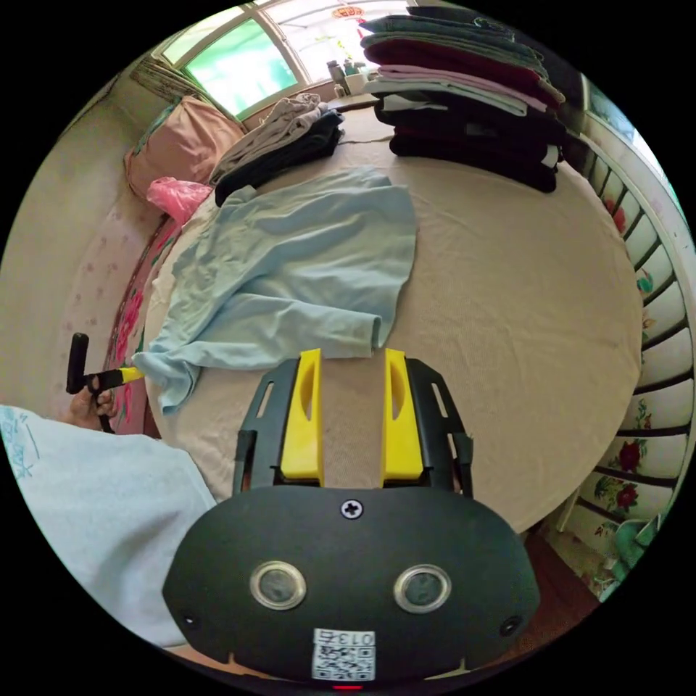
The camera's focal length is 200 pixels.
**Say the depth of the t-shirt at column 289, row 268.
(a) 0.45 metres
(b) 0.72 metres
(c) 0.28 metres
(d) 0.17 metres**
c

**Distance of the surface at column 344, row 212 from the lens?
(a) 0.40 metres
(b) 0.60 metres
(c) 0.27 metres**
c

**Depth ordering question: the surface at column 487, row 304 in front of the surface at column 204, row 304 relative to the camera?
(a) No
(b) Yes**
b

